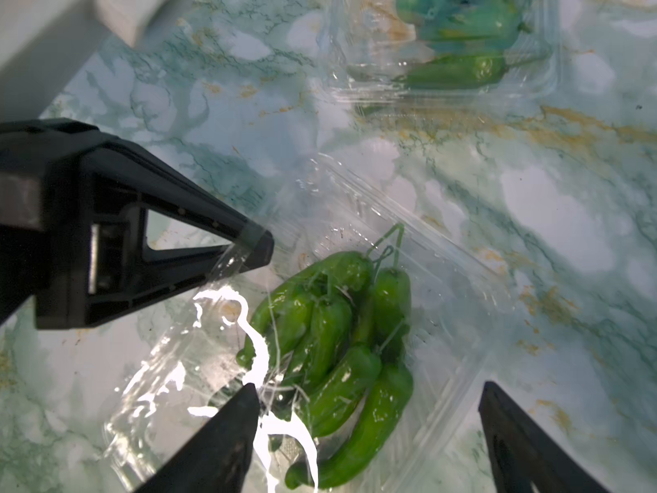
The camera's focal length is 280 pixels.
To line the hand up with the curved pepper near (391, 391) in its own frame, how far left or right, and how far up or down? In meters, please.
Move 0.016 meters to the right and 0.048 meters down.
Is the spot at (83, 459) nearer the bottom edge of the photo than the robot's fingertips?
Yes.
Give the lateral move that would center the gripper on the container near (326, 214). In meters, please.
That's 0.027 meters to the left.
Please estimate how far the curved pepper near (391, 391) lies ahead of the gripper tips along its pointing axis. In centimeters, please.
3.8 centimeters in the pointing direction.
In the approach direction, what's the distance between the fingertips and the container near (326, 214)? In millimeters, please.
128 millimeters forward.
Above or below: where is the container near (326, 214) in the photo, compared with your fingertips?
In the photo, the container near (326, 214) is above the fingertips.
